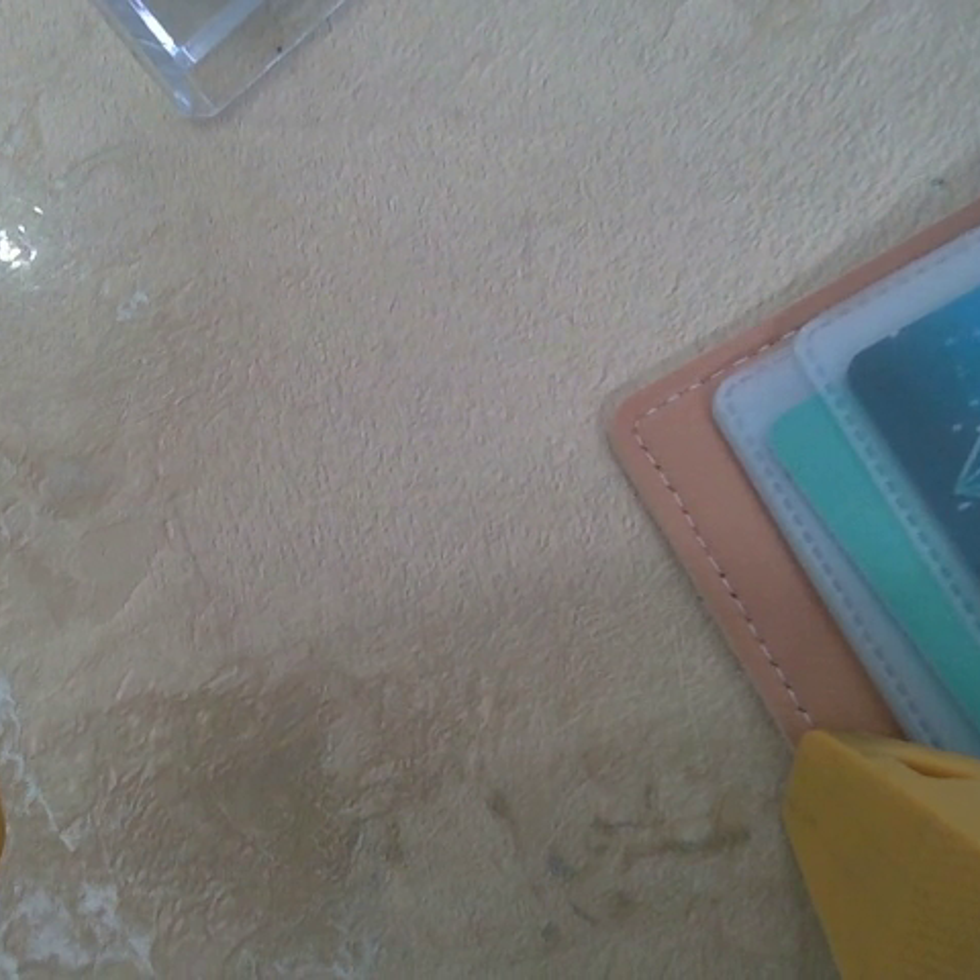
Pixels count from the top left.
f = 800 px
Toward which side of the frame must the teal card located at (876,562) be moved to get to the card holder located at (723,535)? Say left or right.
Left

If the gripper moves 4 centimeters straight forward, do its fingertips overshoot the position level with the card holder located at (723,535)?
Yep

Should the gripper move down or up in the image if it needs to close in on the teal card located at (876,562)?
Up

